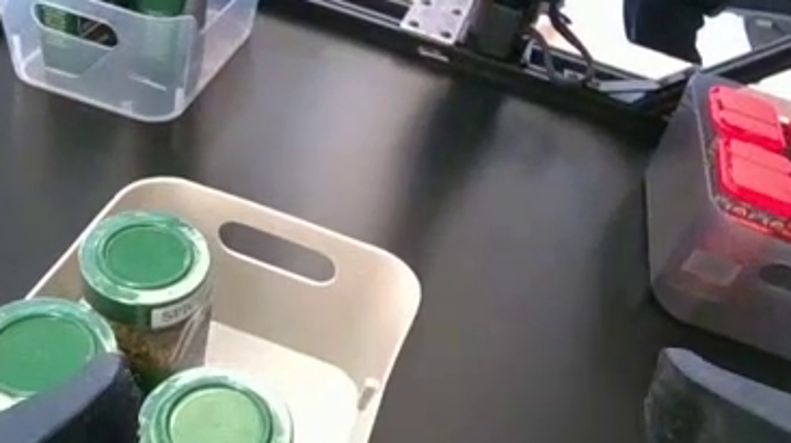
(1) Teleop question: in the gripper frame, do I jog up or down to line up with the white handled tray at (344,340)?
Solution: Down.
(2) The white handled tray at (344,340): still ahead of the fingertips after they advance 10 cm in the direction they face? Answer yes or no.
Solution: Yes.
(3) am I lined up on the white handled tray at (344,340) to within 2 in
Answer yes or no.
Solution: No.
